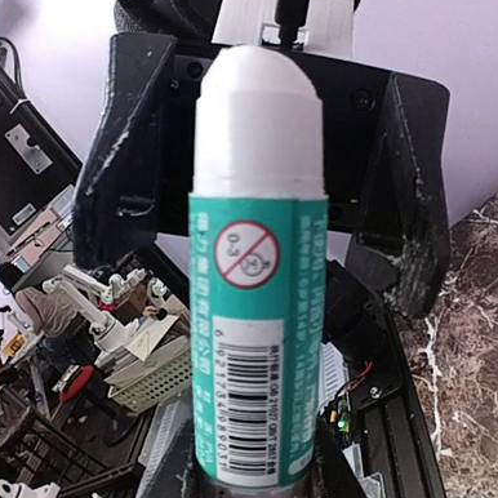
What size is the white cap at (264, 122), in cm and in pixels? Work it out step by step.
Real span ≈ 2.1 cm
Edge pixels: (196, 120), (322, 124)
Span in pixels = √((322 − 196)² + (124 − 120)²) = 126 px
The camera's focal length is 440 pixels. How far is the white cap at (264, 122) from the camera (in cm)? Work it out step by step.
Depth = focal length × real span ÷ span in pixels = 440 × 2.1 ÷ 126 = 7.3 cm
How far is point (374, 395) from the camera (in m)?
0.47
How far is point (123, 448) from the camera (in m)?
2.42
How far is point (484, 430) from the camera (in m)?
0.34
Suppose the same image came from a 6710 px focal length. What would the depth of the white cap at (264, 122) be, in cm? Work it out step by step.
Depth = focal length × real span ÷ span in pixels = 6710 × 2.1 ÷ 126 = 111.8 cm
